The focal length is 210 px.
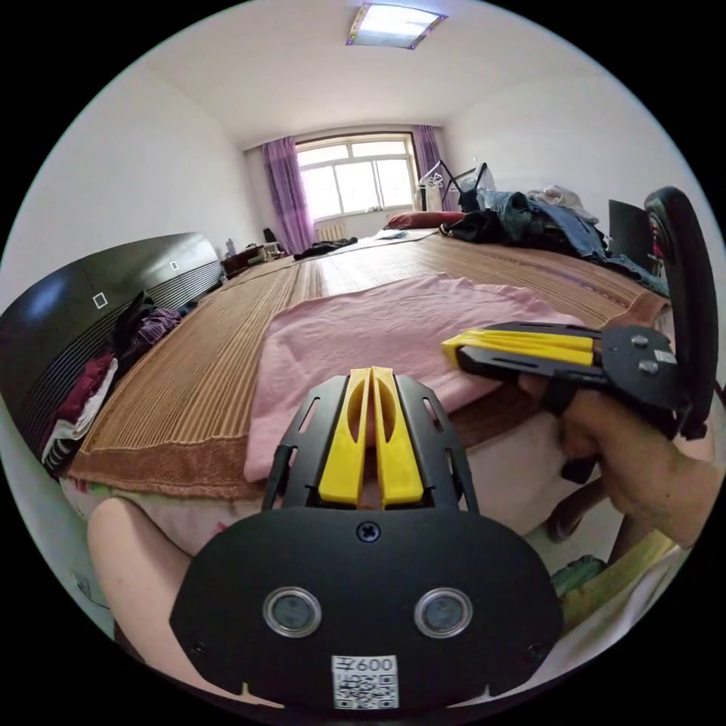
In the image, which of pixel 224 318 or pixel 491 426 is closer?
pixel 491 426

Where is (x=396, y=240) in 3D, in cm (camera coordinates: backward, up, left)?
(-131.0, 89.4, -20.0)

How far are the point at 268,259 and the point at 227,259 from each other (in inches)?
23.16

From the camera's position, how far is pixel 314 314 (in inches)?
15.99

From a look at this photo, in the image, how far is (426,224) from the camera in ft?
5.436

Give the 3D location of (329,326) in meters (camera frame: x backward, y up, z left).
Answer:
(-0.360, 0.077, 0.066)

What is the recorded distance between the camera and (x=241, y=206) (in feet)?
9.904

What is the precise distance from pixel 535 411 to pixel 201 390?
50.5 centimetres

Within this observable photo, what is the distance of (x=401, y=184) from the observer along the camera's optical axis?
4.042m

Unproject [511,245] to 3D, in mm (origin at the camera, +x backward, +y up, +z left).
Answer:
(-746, 573, -657)

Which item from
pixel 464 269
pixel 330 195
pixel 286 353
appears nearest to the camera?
pixel 286 353

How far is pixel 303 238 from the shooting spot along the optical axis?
13.615 feet

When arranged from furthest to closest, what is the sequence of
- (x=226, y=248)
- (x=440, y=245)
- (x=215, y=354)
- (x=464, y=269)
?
(x=226, y=248) → (x=440, y=245) → (x=464, y=269) → (x=215, y=354)

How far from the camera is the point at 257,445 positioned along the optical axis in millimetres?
188

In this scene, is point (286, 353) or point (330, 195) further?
point (330, 195)

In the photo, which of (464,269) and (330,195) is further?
(330,195)

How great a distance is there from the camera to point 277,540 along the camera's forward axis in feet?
0.144

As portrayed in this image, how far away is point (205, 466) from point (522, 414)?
361 millimetres

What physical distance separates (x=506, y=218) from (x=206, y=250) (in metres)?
2.855

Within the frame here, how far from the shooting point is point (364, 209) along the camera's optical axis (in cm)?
428.4

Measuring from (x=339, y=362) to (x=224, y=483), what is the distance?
7.89 inches

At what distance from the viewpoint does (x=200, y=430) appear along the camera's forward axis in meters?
0.244

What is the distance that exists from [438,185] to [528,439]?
4622 mm
